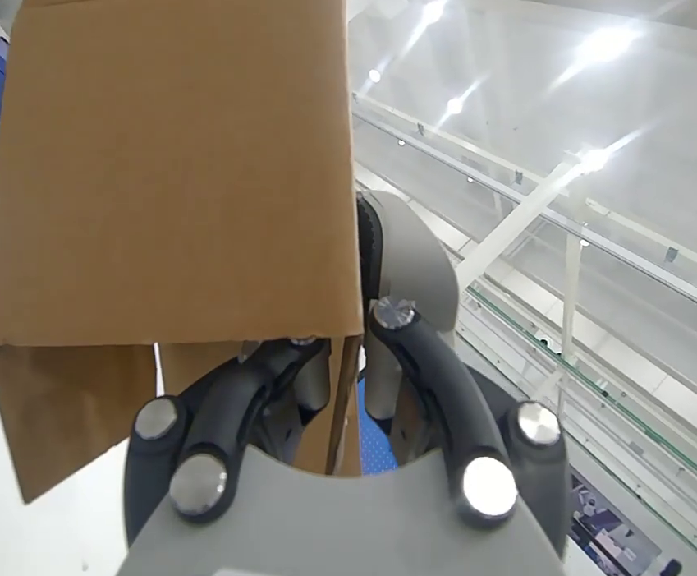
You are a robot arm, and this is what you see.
How much depth separates the spot at pixel (178, 292) from the spot at pixel (662, 326)? Round it.

approx. 465 centimetres

how far away is the spot at pixel (79, 160) from the camera in this shot
Round it.

approx. 9 centimetres

Range to the spot at pixel (112, 118)? Round it.

approx. 9 centimetres

